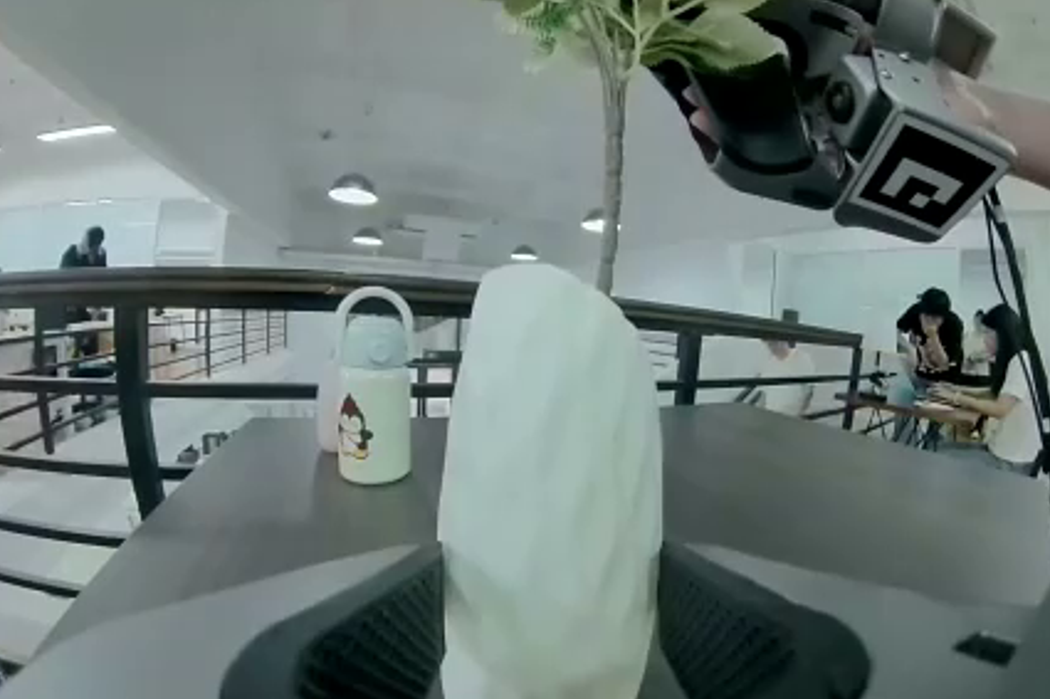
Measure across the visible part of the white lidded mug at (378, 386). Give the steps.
True span ~ 7.8 cm
Edges: (336, 385), (408, 387)
Span in the image = sqrt((408 - 336)**2 + (387 - 385)**2) = 72 px
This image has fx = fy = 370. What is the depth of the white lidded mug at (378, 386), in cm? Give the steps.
Depth = focal length * true span / span in the image = 370 * 7.8 / 72 = 40.1 cm
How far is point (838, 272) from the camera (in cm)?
463.6
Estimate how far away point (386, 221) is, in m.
5.676
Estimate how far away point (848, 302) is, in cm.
448.9
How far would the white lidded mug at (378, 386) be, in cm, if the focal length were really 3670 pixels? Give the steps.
Depth = focal length * true span / span in the image = 3670 * 7.8 / 72 = 397.6 cm
